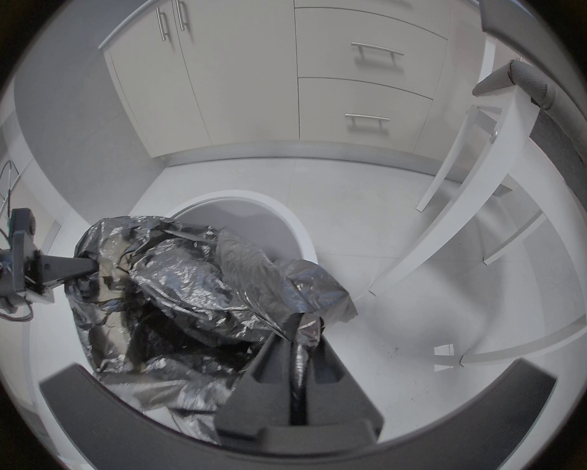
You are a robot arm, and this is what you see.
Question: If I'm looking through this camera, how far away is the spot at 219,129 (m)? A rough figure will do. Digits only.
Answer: 0.54

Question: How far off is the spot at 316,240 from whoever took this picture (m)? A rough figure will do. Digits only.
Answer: 0.44

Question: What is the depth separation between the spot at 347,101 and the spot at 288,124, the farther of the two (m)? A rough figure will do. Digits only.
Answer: 0.10

